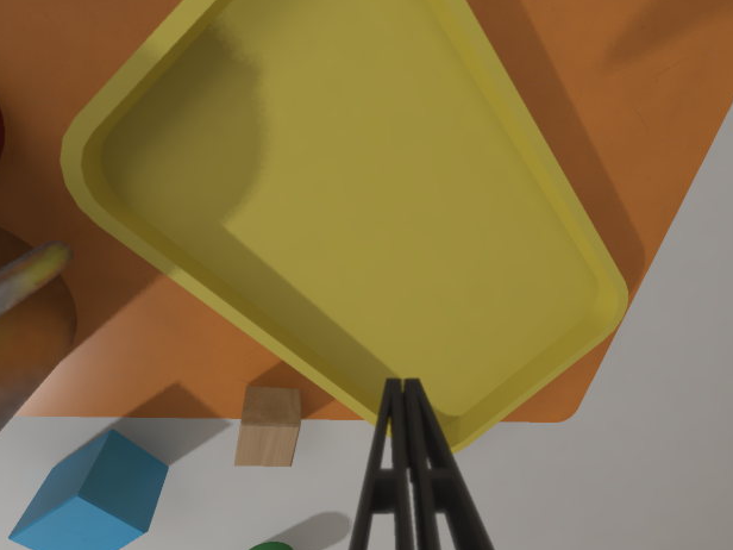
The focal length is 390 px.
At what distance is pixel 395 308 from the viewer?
0.715ft

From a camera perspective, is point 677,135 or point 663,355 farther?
point 663,355

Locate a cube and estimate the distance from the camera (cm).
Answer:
(268,427), 20.2 cm

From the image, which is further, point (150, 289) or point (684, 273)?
point (684, 273)

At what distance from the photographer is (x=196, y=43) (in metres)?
0.155

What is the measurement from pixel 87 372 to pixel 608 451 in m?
0.370

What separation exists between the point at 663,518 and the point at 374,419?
1.186 feet

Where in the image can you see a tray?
[352,197]

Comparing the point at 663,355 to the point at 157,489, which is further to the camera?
the point at 663,355

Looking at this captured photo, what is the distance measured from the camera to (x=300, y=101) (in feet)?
0.553

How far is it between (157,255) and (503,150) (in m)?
0.165

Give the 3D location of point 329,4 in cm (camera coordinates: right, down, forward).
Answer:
(-1.4, -10.6, 15.6)

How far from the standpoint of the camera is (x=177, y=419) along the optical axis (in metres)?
0.227

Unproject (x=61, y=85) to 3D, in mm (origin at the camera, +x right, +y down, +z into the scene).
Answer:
(-115, -72, 156)

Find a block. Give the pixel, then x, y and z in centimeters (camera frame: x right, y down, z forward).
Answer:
(93,502), at (-12.7, 10.6, 18.9)

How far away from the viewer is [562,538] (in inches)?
13.93

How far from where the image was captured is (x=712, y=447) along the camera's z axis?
338mm

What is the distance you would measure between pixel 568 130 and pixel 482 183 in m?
0.052

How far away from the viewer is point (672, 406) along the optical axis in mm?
304

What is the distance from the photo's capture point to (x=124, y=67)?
5.52 inches
